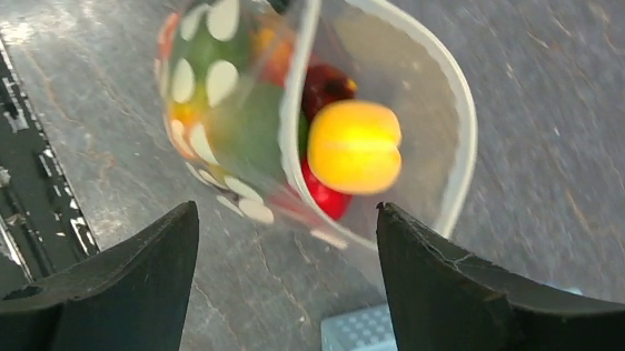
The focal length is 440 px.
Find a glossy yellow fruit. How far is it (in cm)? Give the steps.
Pixel: (355, 134)
Edge pixels: (354, 100), (354, 193)
Size in the image = 193 - 100 = 93 px
Actual size ≈ 5.9 cm
Depth = focal length * actual size / size in the image = 440 * 5.9 / 93 = 27.9 cm
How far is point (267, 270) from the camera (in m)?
0.445
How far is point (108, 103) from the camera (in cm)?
38.4
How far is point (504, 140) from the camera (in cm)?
52.1
